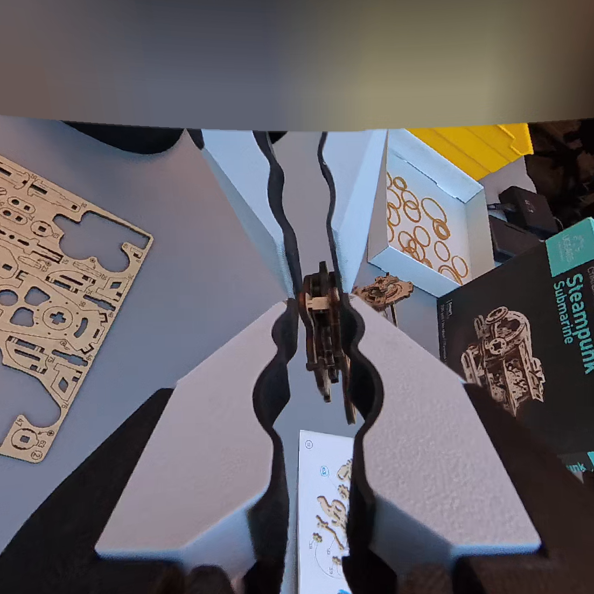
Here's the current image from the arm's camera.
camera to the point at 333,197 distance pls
15.5 centimeters
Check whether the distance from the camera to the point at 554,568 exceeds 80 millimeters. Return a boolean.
False
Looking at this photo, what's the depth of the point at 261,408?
9.4 centimeters
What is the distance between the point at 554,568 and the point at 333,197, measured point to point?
12.5 centimeters
